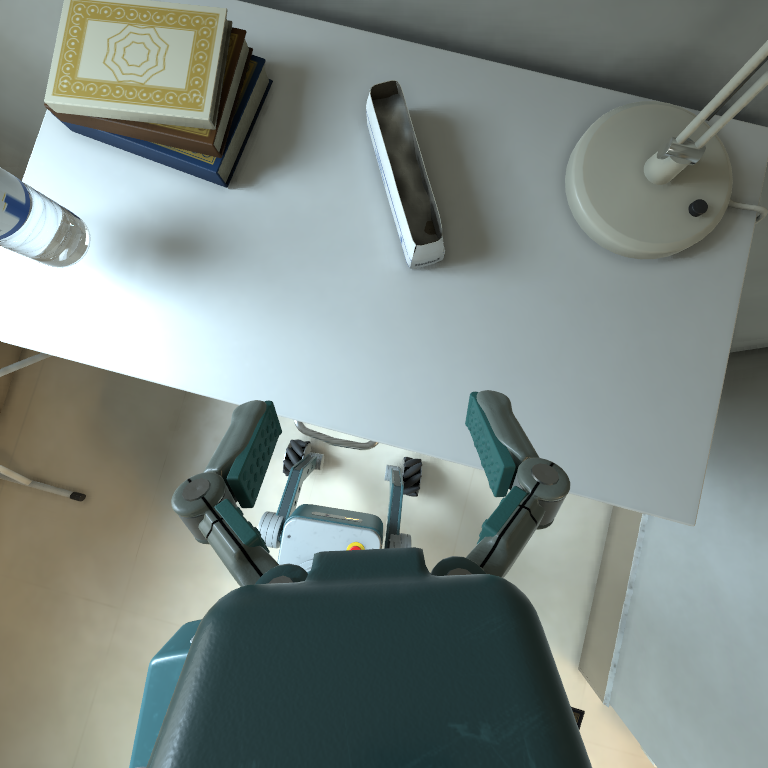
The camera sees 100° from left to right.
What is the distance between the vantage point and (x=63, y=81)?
0.306 m

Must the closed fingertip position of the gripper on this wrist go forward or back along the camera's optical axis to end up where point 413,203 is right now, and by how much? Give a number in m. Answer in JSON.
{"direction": "forward", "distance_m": 0.224}

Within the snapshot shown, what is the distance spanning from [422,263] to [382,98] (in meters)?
0.183

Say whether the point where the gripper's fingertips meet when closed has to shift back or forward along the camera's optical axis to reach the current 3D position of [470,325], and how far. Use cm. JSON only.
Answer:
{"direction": "forward", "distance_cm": 22.4}

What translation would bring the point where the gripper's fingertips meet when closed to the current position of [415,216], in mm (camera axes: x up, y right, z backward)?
(192, 38, -228)

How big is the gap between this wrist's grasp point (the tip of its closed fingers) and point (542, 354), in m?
0.284

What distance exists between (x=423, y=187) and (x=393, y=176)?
0.047 meters

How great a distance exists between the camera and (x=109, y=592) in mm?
1246

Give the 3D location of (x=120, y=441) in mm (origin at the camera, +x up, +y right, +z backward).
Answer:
(-231, -1058, -1283)

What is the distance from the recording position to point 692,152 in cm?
29.9

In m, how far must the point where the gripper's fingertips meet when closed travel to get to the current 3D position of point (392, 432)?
0.221

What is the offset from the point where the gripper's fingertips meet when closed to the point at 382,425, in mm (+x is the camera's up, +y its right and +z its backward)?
(-34, 3, -217)

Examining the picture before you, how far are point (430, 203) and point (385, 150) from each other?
0.218ft

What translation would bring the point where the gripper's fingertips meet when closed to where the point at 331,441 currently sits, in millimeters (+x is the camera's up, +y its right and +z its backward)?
(-71, -70, -329)

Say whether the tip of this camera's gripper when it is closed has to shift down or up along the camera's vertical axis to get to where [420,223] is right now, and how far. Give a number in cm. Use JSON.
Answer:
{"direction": "up", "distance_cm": 18.4}

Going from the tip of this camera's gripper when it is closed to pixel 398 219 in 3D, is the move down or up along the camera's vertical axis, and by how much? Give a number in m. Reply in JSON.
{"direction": "up", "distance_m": 0.179}

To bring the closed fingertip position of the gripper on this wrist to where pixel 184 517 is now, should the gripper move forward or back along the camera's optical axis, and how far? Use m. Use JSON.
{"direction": "back", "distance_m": 0.039}

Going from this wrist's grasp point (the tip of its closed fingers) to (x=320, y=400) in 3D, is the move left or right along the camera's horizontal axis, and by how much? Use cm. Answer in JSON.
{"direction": "left", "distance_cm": 6.3}

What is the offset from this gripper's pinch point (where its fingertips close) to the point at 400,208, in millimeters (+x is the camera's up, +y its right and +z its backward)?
(184, 21, -197)

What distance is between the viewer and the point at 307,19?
367 mm
